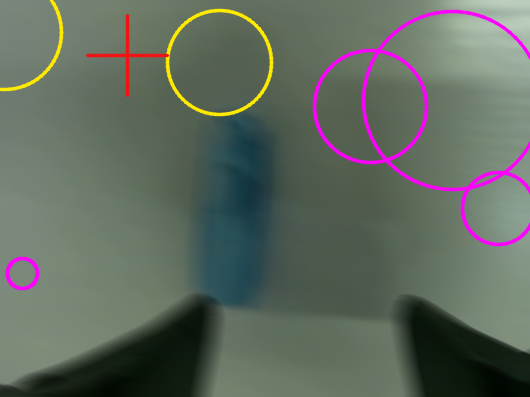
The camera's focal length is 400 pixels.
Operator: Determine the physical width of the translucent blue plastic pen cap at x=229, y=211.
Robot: 2.3 centimeters
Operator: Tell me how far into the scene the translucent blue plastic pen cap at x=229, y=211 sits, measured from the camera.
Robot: 14.8 centimeters
